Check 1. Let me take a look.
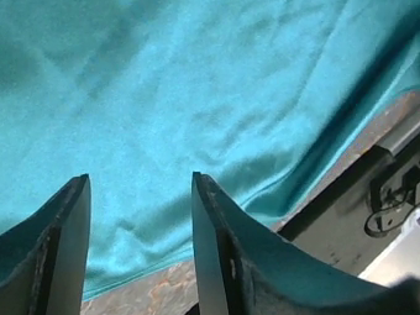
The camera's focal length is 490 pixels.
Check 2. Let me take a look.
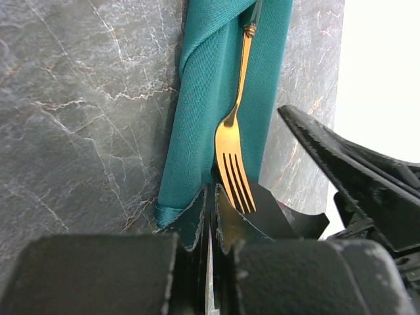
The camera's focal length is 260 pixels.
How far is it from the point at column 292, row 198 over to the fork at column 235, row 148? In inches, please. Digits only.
6.9
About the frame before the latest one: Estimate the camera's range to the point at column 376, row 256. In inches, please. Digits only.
18.0
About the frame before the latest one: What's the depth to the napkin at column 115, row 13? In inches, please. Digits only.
7.3
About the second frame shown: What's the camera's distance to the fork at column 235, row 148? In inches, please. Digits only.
6.4
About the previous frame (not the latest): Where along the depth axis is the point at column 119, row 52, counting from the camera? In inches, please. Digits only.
7.6
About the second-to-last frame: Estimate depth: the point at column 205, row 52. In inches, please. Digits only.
8.8
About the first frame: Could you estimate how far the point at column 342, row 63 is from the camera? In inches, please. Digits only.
11.8
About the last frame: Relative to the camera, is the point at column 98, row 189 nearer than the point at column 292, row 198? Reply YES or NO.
YES
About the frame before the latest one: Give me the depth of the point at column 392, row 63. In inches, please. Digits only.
13.0
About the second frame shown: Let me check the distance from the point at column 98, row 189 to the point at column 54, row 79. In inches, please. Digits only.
1.7
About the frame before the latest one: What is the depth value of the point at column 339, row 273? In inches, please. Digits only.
3.3
